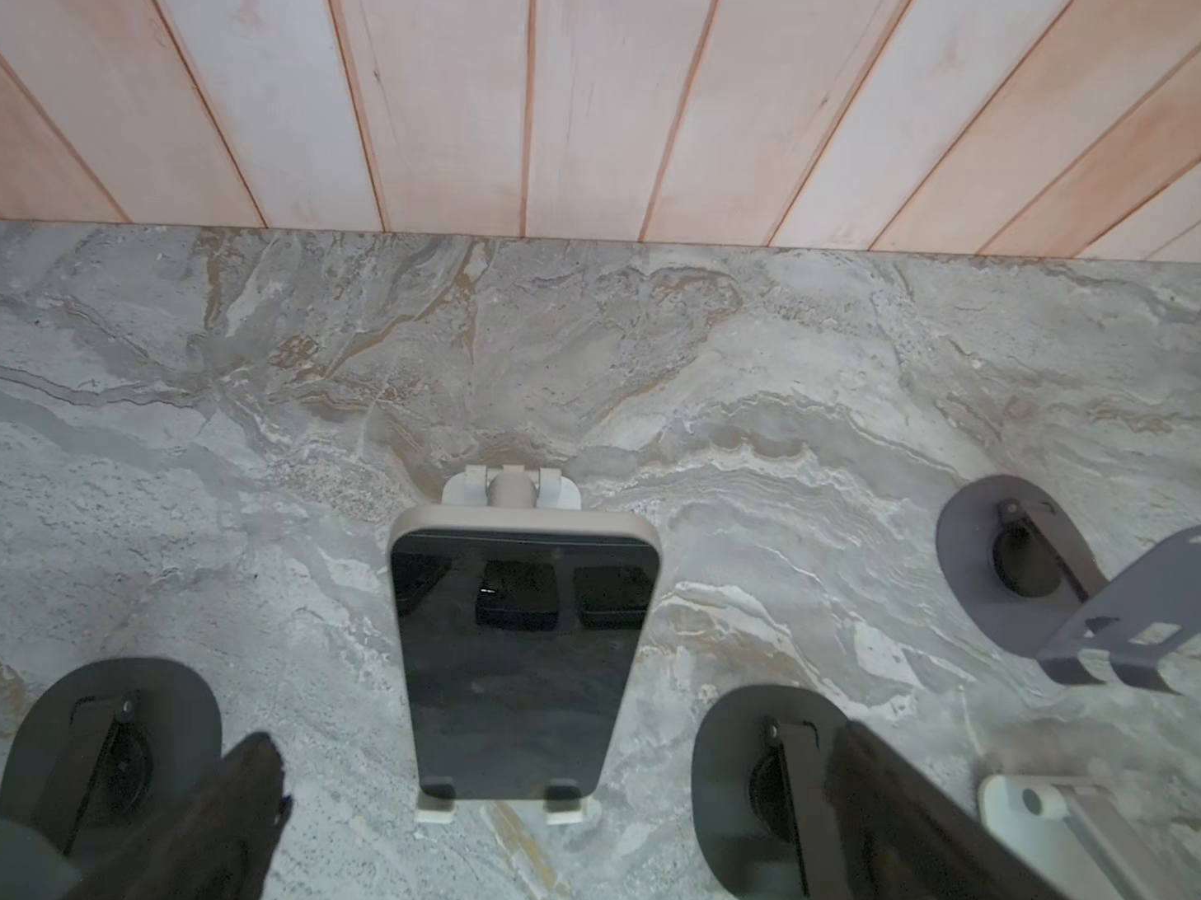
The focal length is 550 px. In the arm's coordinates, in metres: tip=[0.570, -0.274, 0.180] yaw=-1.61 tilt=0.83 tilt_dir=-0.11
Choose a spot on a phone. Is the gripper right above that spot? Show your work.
Phone: pixel (523, 659)
Spot straight below the gripper: (524, 719)
Gap right in the image ≈ -0.002 m
Gap up in the image ≈ 0.017 m
Image right, in the arm's axes = (cos(yaw), sin(yaw)) = (cos(-1.61), sin(-1.61)) = (-0.039, -0.999)
Image up, in the arm's axes = (-sin(yaw), cos(yaw)) = (0.999, -0.039)
Move = gap right · image right + gap up · image up = -0.002 · (-0.039, -0.999) + 0.017 · (0.999, -0.039) = (0.017, 0.001) m
New position = tip + move = (0.570, -0.274) + (0.017, 0.001) = (0.587, -0.273) m
Length of the move = √(0.017² + 0.001²) = 0.017 m
Lined up (within 0.02 m)? 0.017 < 0.02, so yes
